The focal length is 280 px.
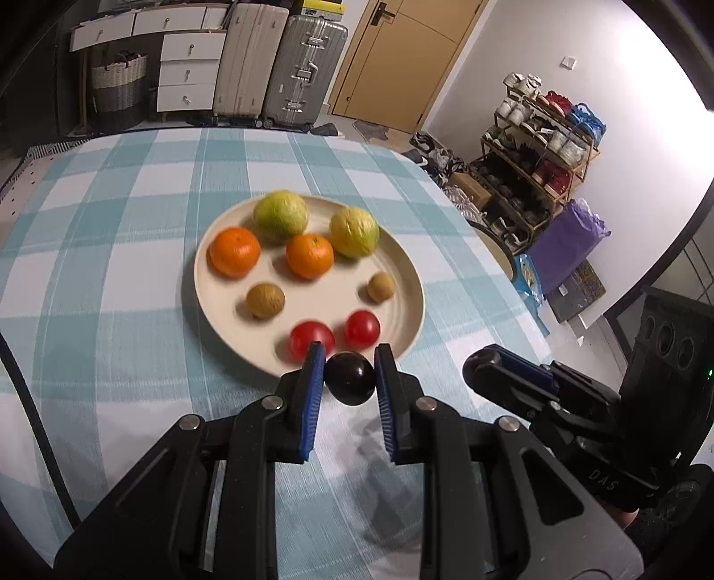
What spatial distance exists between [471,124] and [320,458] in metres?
2.816

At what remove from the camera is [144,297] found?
0.175 m

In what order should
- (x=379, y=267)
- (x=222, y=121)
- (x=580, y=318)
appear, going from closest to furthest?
(x=379, y=267), (x=580, y=318), (x=222, y=121)

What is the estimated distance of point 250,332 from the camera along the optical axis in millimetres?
193

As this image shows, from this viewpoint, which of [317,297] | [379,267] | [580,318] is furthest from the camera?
[580,318]

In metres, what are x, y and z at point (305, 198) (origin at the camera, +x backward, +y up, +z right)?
(-0.283, 0.088, -0.048)

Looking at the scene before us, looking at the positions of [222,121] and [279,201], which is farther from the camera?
[222,121]

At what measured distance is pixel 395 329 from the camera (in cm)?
23.4

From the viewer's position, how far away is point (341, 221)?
250 millimetres

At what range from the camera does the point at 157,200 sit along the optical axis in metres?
0.241

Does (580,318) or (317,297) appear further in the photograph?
(580,318)

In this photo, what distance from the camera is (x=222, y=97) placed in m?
1.337

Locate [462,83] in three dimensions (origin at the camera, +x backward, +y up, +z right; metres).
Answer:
(-2.150, 2.065, 1.176)

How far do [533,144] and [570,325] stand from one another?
1.199 meters

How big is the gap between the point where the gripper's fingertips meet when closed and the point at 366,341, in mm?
71

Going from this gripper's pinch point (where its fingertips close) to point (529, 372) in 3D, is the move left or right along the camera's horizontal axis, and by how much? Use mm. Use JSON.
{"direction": "right", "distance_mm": 107}

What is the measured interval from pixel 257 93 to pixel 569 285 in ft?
7.568

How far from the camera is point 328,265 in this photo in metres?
0.233

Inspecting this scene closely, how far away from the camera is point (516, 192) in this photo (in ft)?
4.867

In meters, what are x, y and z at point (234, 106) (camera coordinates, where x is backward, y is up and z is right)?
(-1.432, 1.150, -0.769)

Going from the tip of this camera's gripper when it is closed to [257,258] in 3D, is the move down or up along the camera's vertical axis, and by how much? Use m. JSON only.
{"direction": "up", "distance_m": 0.053}

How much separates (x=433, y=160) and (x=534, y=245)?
3.744ft

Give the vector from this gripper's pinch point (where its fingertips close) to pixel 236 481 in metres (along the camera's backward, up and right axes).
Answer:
(0.083, -0.013, -0.026)

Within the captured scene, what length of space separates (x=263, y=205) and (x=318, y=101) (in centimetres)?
181.6

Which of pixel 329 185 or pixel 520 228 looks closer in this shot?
pixel 329 185

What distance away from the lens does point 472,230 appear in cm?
44.7

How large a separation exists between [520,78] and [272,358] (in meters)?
2.079
